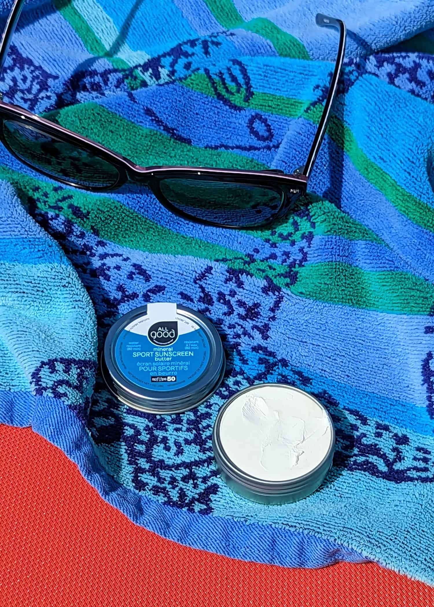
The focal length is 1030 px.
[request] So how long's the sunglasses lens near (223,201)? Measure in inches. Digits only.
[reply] 2.2
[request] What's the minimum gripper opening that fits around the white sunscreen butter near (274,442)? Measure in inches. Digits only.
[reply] 2.0
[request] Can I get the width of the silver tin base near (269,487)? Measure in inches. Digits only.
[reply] 1.9
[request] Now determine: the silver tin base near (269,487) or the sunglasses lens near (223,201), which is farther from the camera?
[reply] sunglasses lens
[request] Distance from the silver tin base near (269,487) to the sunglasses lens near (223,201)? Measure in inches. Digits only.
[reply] 5.7
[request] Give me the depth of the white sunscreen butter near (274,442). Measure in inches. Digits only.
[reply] 16.8
